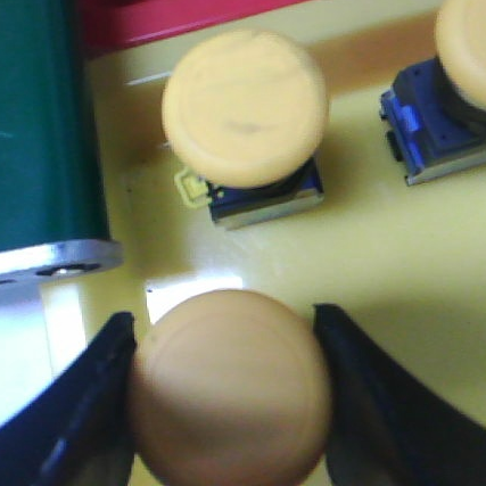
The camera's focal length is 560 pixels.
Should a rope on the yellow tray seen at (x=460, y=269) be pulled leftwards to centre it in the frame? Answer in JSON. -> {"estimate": "yes"}
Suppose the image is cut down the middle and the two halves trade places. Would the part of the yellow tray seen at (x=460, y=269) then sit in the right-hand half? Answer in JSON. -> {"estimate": "no"}
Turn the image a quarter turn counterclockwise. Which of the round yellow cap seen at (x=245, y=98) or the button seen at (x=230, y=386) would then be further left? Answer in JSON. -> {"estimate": "the round yellow cap"}
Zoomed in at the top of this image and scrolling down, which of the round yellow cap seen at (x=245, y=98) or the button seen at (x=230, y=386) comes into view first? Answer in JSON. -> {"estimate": "the round yellow cap"}
